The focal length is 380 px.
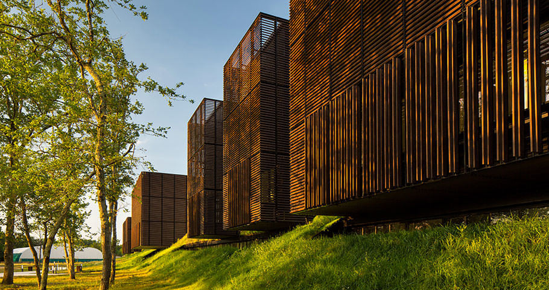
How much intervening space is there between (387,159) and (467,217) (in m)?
1.98

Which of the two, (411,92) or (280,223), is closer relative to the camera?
(411,92)

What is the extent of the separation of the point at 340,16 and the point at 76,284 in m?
16.5

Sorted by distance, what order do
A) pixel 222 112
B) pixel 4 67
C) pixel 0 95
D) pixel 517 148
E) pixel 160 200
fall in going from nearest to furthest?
1. pixel 517 148
2. pixel 4 67
3. pixel 0 95
4. pixel 222 112
5. pixel 160 200

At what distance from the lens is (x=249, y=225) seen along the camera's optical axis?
16.1m

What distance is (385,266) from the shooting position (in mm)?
6594

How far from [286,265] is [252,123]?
8402 millimetres

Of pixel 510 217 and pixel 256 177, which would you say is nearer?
pixel 510 217

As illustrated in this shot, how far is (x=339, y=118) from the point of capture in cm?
927

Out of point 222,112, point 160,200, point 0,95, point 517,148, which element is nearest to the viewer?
point 517,148

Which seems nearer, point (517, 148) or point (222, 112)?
point (517, 148)

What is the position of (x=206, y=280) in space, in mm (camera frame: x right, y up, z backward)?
(-2449, -4843, -13766)

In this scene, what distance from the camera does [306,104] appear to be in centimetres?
1206

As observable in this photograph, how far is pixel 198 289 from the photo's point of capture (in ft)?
41.6

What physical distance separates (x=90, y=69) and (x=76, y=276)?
18.4 m

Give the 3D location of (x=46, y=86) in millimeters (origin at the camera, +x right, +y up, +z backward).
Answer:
(-8948, 2287, -15125)

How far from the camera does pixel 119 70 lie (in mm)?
13141

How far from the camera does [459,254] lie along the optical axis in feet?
18.6

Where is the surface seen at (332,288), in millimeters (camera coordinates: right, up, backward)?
(1024, -2547, -6844)

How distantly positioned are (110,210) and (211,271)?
267 inches

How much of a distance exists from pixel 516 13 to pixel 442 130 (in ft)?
6.20

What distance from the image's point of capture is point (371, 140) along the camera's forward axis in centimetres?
800

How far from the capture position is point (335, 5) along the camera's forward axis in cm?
1059
